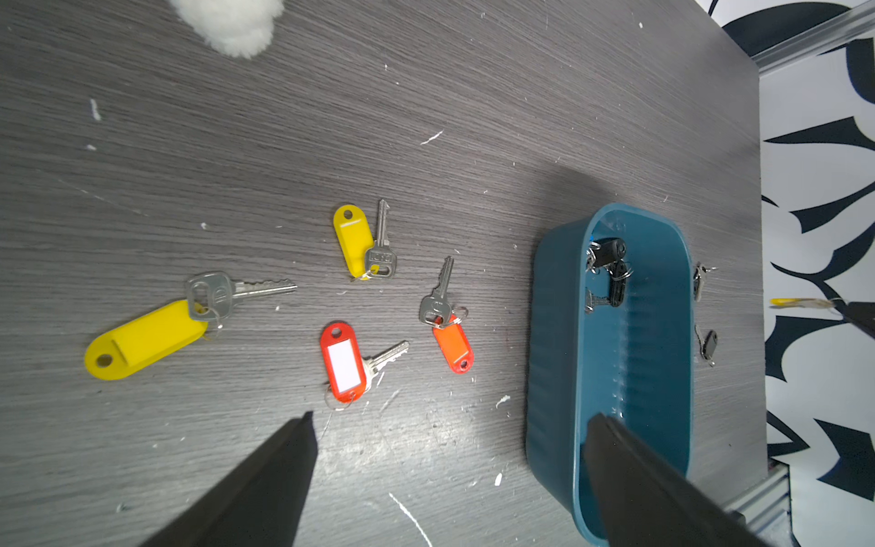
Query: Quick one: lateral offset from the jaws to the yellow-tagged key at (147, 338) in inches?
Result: 5.9 left
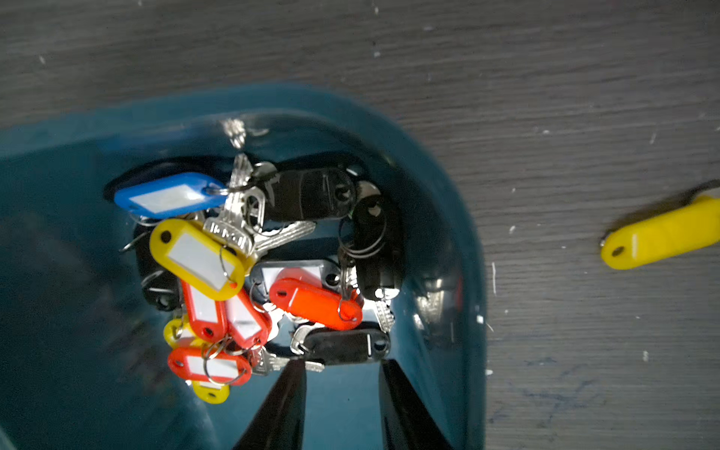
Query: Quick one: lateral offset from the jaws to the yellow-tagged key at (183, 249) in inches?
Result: 3.0 left
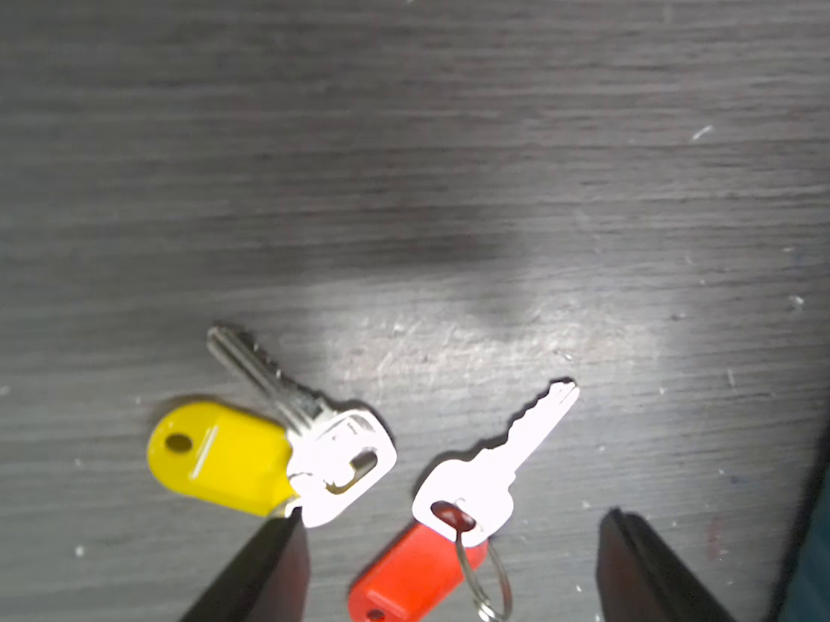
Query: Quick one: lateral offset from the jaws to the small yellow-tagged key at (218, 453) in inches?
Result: 2.0 left
